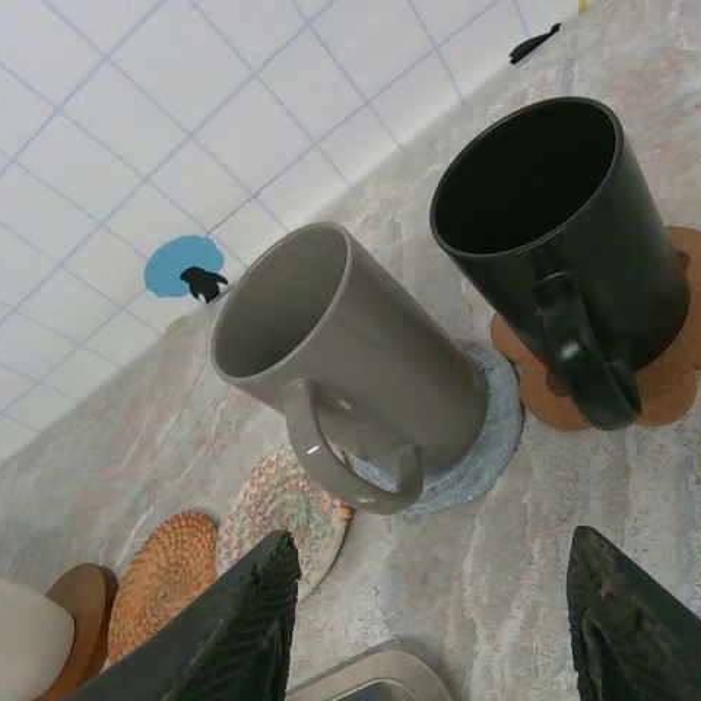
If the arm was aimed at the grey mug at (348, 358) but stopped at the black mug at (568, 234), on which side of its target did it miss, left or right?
right
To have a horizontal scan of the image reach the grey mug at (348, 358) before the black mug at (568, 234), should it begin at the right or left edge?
left
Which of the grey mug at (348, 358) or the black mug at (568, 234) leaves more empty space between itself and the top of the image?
the grey mug
